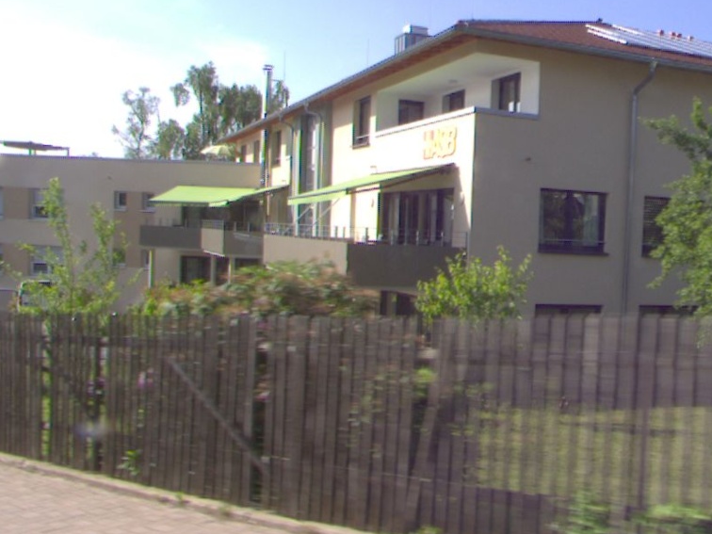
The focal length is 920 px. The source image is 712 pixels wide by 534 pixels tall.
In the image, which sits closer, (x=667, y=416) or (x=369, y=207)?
(x=667, y=416)

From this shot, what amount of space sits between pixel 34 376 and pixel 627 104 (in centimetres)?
1899

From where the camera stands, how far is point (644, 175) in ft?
79.5

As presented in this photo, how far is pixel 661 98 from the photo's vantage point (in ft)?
79.7

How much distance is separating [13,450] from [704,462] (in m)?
8.92

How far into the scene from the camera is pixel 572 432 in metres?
4.28

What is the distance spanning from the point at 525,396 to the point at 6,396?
5.91 metres

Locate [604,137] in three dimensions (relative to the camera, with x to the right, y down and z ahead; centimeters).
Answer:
(655, -335, 2382)

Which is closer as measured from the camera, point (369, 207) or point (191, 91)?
point (369, 207)

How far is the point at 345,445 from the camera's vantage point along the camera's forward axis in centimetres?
555

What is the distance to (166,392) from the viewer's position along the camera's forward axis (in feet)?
24.2

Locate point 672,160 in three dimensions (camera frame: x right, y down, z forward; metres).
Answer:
(8.71, -2.88, 24.47)

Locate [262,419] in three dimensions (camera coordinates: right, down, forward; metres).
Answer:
(-0.61, 1.02, 6.70)

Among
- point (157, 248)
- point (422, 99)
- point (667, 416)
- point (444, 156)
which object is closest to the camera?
point (667, 416)

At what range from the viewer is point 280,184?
149 feet

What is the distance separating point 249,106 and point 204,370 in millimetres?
64709

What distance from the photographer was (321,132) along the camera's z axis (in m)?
36.2

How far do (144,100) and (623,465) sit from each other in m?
67.3

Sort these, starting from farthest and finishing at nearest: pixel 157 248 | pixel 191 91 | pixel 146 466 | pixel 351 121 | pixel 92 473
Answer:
pixel 191 91 → pixel 157 248 → pixel 351 121 → pixel 92 473 → pixel 146 466

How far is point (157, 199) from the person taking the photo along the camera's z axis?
48.4 meters

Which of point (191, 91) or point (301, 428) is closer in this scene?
point (301, 428)

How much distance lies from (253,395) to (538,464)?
22.7 ft

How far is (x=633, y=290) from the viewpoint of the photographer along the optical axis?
2432 centimetres
